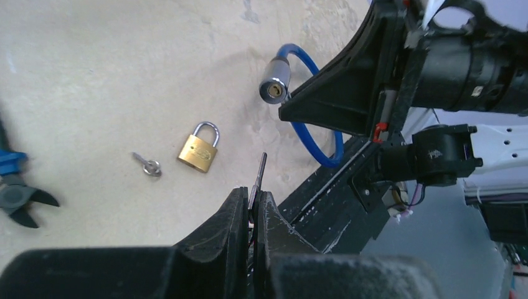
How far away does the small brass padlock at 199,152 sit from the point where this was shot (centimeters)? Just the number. 29.7
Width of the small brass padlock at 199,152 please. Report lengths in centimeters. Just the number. 3.6
